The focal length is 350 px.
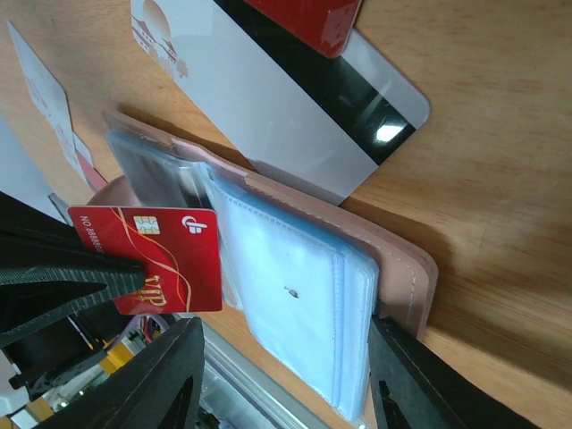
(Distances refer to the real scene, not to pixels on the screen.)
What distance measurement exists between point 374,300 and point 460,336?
0.023 meters

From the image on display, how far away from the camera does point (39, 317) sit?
15.1cm

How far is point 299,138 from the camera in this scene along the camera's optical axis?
86mm

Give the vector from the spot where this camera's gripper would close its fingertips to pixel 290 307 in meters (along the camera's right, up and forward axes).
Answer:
(0.002, 0.001, 0.024)

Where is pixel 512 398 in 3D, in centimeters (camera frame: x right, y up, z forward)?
(5.7, -4.6, 8.6)

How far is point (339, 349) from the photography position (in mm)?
109

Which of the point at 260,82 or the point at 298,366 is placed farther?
the point at 298,366

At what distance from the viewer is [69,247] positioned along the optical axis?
0.469 feet

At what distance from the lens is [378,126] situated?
6.9 centimetres

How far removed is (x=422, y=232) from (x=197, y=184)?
0.080 metres

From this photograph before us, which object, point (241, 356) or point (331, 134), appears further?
point (241, 356)

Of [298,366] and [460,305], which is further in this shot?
[298,366]

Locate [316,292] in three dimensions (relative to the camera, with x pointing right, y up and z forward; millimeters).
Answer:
(10, -23, 100)

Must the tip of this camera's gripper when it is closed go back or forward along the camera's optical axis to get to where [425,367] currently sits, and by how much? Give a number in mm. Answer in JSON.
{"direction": "back", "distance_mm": 30}

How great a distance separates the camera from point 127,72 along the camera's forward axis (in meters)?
0.133

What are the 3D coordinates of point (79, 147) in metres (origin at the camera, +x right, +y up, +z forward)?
(-0.151, 0.048, 0.258)

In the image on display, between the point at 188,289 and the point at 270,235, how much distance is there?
0.085 metres

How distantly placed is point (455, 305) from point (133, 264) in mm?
125

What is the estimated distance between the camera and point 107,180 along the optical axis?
25.5 cm

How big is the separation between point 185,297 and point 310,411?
13.0 centimetres

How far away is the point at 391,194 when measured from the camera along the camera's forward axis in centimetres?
7.6

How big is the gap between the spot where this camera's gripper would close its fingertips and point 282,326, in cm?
4.0

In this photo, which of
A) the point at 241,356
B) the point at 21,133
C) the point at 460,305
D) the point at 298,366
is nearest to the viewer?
the point at 460,305

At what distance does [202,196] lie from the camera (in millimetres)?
130

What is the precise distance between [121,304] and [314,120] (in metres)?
0.147

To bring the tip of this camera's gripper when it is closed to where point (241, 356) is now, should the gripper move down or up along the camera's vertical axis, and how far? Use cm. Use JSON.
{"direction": "down", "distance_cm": 8.2}

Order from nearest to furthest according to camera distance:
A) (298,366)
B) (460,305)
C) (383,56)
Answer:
(383,56)
(460,305)
(298,366)
